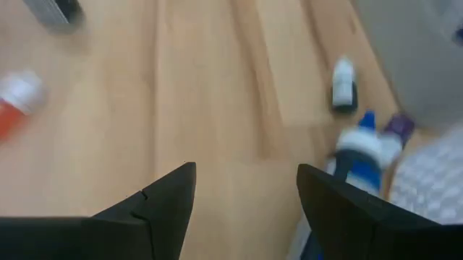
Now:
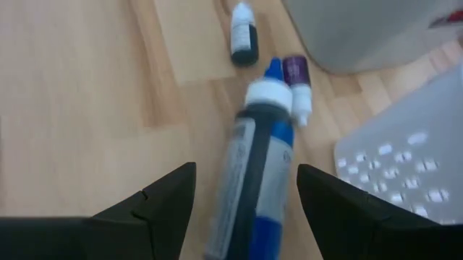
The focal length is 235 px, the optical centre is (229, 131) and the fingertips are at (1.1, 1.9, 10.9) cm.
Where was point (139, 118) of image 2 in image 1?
[252, 149]
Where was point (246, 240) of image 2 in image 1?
out of view
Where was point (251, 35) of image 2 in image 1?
[352, 91]
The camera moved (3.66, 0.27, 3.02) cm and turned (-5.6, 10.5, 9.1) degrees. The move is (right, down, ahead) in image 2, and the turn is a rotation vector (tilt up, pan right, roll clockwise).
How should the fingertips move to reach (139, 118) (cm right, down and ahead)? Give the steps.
Same point in image 1: (252, 149)
Lens distortion: small
Corrected for the turn = (252, 149) rotated by (5.6, -10.5, -9.1) degrees = (210, 126)
Shift in x = 210 - 139 = 71 px
Pixels from centre = 210 - 229 = -19 px
Depth = (focal length × move right - pixels from centre × move ahead) / shift = (235 × 3.66 - (-19) × 3.02) / 71 = (860.1 - (-57.38)) / 71 = 917.48 / 71 = 12.9 cm
Right of the camera = (x - centre x) × depth / focal length = (139 - 229) × 12.9 / 235 = -4.9 cm
Down from the camera = (y - centre y) × depth / focal length = (118 - 131) × 12.9 / 235 = -0.7 cm
Offset = (right, down, depth) - fingertips = (-4.9, -0.7, 12.9) - (1.1, 1.9, 10.9) = (-6.0, -2.6, 2.0) cm
Between the fingers? no
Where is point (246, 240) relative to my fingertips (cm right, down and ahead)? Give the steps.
Same point in image 1: out of view, so can't triangulate
Estimated depth ≈ 9.1 cm
Right of the camera = (x - centre x) × depth / focal length = (246 - 229) × 9.1 / 235 = 0.7 cm
Down from the camera = (y - centre y) × depth / focal length = (240 - 131) × 9.1 / 235 = 4.2 cm
Offset = (right, down, depth) - fingertips = (0.7, 4.2, 9.1) - (1.1, 1.9, 10.9) = (-0.4, 2.3, -1.8) cm
Between the fingers? maybe
